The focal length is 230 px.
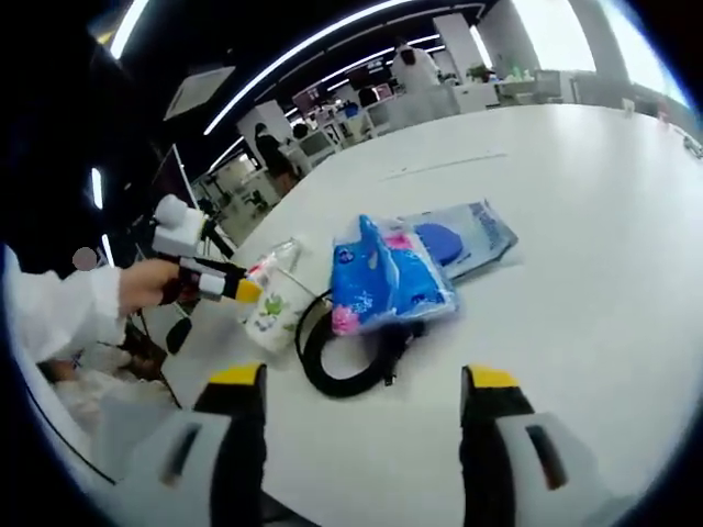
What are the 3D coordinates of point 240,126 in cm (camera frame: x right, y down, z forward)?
(-293.9, -340.1, 423.0)

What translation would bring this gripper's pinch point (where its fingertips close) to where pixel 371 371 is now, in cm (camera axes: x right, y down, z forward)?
(-0.3, 2.9, 4.6)

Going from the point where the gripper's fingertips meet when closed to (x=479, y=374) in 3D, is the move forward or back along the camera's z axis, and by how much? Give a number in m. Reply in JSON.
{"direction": "back", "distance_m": 0.039}

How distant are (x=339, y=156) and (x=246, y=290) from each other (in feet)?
2.93

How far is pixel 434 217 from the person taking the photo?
11.22 inches

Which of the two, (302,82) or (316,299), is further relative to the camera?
(302,82)

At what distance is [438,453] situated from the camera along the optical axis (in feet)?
0.37

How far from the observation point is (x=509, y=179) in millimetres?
297

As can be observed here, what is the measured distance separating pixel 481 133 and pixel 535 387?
637 millimetres

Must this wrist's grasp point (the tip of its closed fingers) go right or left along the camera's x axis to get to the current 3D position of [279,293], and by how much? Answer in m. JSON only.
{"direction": "left", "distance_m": 0.097}

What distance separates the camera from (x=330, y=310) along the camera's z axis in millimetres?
253

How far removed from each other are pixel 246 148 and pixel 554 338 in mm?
6083

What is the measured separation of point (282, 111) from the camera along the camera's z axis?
4462 mm

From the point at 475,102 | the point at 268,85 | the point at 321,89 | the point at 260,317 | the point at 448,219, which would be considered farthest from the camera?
the point at 268,85

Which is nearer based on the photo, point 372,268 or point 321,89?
point 372,268

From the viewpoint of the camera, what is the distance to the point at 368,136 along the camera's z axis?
8.114ft

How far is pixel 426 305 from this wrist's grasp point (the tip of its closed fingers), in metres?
0.07

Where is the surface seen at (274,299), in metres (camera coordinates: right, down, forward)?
(-0.092, 0.033, 0.228)

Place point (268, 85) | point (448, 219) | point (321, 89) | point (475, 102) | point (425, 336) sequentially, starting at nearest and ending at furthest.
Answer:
point (425, 336) → point (448, 219) → point (475, 102) → point (321, 89) → point (268, 85)

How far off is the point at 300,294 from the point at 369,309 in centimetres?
8.0

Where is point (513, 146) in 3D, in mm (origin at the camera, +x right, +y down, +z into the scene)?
(333, -265, 372)

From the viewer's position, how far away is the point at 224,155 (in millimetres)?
4301

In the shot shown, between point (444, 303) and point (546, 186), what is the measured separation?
26.6cm

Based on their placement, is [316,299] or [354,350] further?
[316,299]

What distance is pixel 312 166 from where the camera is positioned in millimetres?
2891

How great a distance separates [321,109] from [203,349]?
149.30 inches

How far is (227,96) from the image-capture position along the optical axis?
2959 mm
